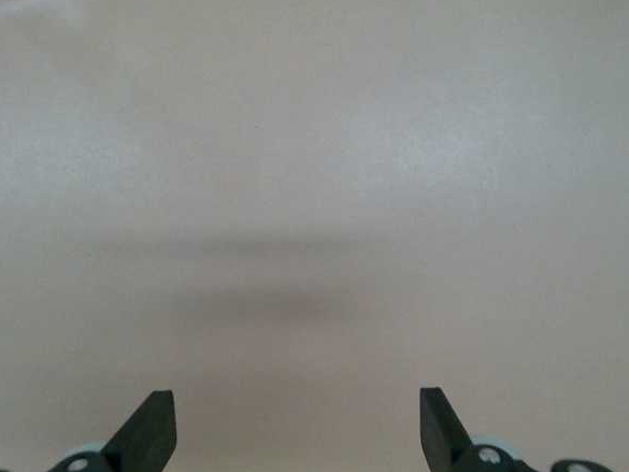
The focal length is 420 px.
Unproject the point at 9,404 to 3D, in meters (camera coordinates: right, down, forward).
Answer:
(-0.513, 0.284, 0.704)

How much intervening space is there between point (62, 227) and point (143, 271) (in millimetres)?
144

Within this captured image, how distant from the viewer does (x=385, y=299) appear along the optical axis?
0.602 meters

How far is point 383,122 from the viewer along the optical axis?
572 millimetres

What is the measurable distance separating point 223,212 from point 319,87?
22.5cm

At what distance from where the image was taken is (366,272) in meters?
0.601

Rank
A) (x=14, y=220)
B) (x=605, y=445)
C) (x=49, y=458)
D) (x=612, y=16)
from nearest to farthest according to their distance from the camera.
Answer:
(x=612, y=16) → (x=605, y=445) → (x=14, y=220) → (x=49, y=458)

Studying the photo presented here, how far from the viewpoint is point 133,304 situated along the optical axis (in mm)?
654

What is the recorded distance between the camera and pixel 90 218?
0.644 metres

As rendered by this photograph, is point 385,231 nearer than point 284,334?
Yes

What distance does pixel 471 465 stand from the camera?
10.1 centimetres

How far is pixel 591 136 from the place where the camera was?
1.773 ft

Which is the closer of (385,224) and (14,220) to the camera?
(385,224)

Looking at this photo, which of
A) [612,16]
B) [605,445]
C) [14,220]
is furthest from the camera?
[14,220]

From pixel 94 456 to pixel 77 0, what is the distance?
27.35 inches

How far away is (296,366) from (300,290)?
0.119 metres

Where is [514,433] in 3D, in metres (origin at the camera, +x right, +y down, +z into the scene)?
(0.299, 0.296, 0.603)

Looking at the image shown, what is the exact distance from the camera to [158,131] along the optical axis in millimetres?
614

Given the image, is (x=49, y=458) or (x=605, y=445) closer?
(x=605, y=445)

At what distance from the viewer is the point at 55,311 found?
67.1cm

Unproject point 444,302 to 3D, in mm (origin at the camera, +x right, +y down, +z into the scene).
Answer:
(188, 96, 593)

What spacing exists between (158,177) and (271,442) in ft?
1.464

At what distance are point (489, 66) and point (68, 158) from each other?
0.621 meters
